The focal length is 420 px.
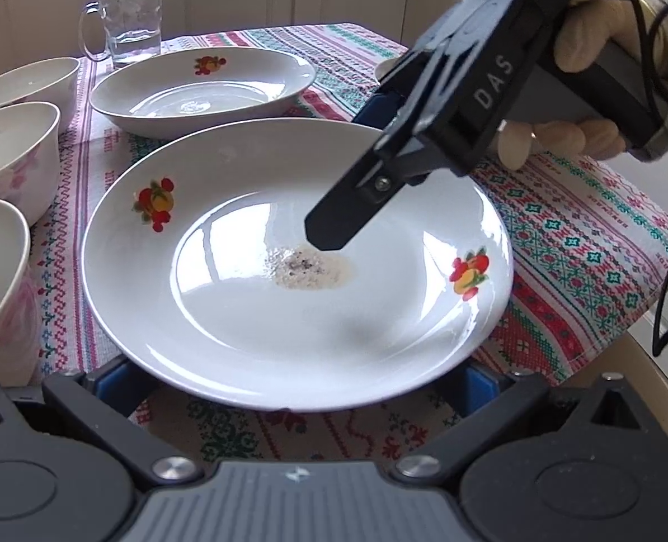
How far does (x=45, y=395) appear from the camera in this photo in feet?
0.258

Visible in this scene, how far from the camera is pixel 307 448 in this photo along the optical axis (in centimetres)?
13.2

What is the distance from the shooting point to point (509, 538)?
0.146ft

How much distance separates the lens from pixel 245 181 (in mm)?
212

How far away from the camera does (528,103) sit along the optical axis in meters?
0.166

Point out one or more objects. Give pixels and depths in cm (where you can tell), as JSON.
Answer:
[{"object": "glass mug", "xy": [128, 20]}, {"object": "speckled stain", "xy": [307, 267], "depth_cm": 18.0}]

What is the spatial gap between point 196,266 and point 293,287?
45 millimetres

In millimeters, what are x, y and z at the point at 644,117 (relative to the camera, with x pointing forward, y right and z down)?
(156, 158, -73)

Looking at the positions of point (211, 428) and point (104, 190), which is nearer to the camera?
point (211, 428)

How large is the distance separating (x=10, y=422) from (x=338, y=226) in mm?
123

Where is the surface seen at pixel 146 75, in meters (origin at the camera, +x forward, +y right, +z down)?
(0.318, -0.167, -0.175)

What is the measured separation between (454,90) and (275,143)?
13.1 cm

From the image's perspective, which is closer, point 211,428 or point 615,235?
point 211,428

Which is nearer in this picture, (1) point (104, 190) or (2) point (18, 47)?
(1) point (104, 190)

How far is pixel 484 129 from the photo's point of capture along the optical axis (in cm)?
10.9

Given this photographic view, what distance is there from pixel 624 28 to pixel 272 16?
1.039 meters

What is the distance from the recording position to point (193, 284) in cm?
16.9

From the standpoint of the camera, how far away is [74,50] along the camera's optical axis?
757 millimetres
